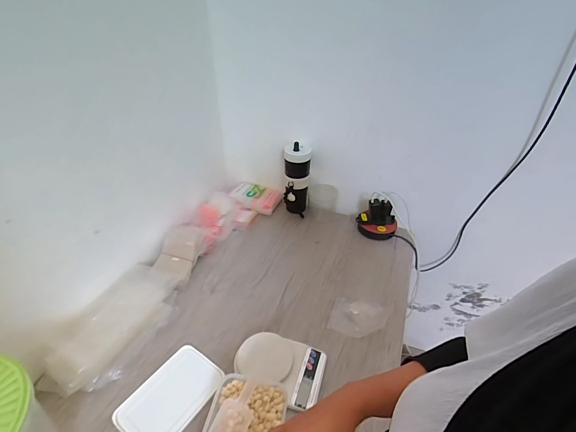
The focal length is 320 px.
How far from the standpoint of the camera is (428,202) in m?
1.13

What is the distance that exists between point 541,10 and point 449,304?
958 mm

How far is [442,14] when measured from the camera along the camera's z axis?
445 mm

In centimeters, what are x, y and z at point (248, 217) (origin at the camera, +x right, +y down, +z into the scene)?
(-13.1, 0.5, 106.4)

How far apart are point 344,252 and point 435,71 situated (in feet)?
1.76

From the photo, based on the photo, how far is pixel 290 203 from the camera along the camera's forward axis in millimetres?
1073

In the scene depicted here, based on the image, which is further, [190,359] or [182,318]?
[182,318]

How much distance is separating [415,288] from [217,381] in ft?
2.72

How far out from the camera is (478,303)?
117.1cm

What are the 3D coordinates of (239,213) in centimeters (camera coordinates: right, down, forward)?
(-16.1, -0.8, 106.3)

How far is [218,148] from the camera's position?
1107 millimetres

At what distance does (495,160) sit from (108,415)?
1.21m

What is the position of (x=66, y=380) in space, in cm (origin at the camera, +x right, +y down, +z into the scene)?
(-41.2, 30.6, 60.1)

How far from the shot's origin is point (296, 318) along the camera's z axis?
0.80 metres

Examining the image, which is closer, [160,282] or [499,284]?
[160,282]

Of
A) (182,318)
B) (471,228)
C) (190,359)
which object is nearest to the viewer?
(190,359)

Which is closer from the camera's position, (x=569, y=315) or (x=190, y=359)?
(x=569, y=315)

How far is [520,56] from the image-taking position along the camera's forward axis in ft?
2.26

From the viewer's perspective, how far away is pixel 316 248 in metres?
0.98

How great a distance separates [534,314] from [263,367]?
523mm

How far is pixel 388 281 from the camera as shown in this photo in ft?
2.96

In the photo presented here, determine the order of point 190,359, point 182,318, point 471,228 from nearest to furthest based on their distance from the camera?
1. point 190,359
2. point 182,318
3. point 471,228

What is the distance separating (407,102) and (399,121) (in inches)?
3.31
